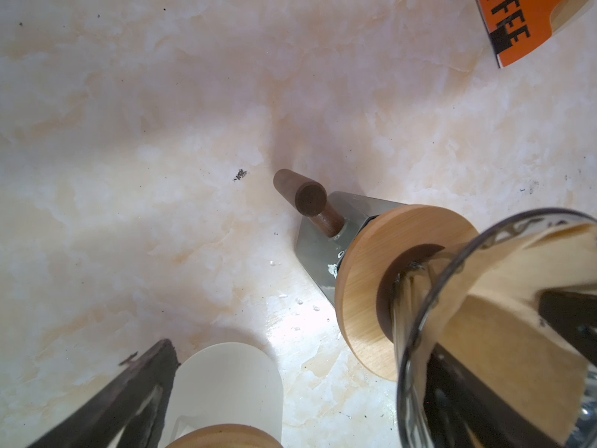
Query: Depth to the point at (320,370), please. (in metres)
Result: 0.265 metres.
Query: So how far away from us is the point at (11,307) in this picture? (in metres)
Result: 0.192 metres.
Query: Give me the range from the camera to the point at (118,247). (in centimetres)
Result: 20.4 centimetres.
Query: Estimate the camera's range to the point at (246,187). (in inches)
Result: 8.7 inches.
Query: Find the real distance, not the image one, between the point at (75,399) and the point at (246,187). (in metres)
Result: 0.221 metres.
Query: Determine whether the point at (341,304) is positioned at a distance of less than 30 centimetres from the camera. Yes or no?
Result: Yes.
